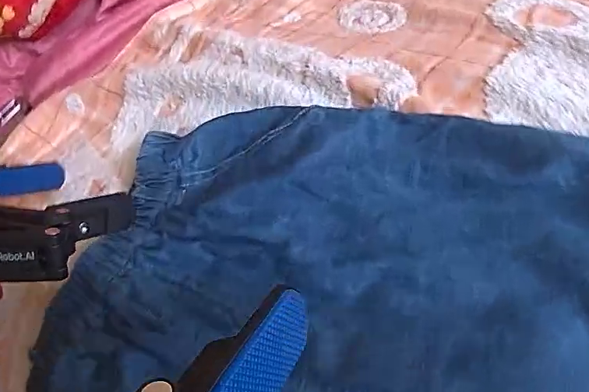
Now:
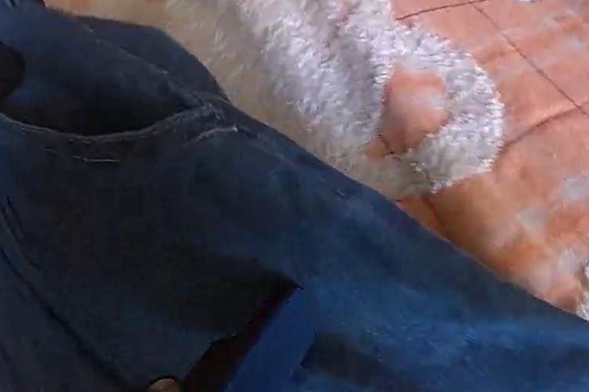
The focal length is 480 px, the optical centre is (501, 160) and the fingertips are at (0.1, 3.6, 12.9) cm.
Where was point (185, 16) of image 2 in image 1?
[199, 111]
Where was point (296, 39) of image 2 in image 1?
[285, 85]
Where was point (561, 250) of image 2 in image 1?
[470, 106]
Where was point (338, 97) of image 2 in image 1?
[324, 100]
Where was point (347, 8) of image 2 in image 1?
[304, 62]
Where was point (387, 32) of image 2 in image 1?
[332, 63]
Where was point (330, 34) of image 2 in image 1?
[301, 77]
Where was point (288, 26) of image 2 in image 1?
[277, 82]
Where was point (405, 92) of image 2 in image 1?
[358, 81]
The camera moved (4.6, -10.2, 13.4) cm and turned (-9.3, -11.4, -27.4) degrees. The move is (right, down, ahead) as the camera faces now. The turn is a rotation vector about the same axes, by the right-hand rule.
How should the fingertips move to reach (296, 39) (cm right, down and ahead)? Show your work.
Same point in image 1: (285, 85)
Lens distortion: noticeable, but triangulation still works here
With the camera's turn undone = (285, 85) rotated by (9.3, 11.4, 27.4) degrees = (455, -58)
Disparity in x = 455 - 296 = 159 px
Pixels from centre = 455 - 501 = -46 px
Depth = (focal length * move right - pixels from centre * move ahead) / disparity = (480 * 4.6 - (-46) * 13.4) / 159 = (2208 - (-616.4)) / 159 = 2824.4 / 159 = 17.8 cm
Right of the camera ≈ -8.3 cm
Down from the camera ≈ -4.9 cm
From the fingertips = (right, down, depth) - fingertips = (-8.3, -4.9, 17.8) - (0.1, 3.6, 12.9) = (-8.4, -8.5, 4.9) cm
Is that point where the fingertips would close? no
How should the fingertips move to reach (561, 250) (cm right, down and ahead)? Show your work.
Same point in image 1: (470, 106)
Lens distortion: small
With the camera's turn undone = (470, 106) rotated by (9.3, 11.4, 27.4) degrees = (612, 41)
Disparity in y = 41 - 250 = -209 px
Pixels from centre = 41 - 160 = -119 px
Depth = (focal length * move down - pixels from centre * move ahead) / disparity = (480 * (-10.2) - (-119) * 13.4) / (-209) = (-4896 - (-1594.6)) / (-209) = -3301.4 / (-209) = 15.8 cm
Right of the camera = (x - centre x) * depth / focal length = (561 - 501) * 15.8 / 480 = 2.0 cm
Down from the camera = (y - centre y) * depth / focal length = (250 - 160) * 15.8 / 480 = 3.0 cm
From the fingertips = (right, down, depth) - fingertips = (2.0, 3.0, 15.8) - (0.1, 3.6, 12.9) = (1.9, -0.6, 2.9) cm
Is that point where the fingertips would close? no
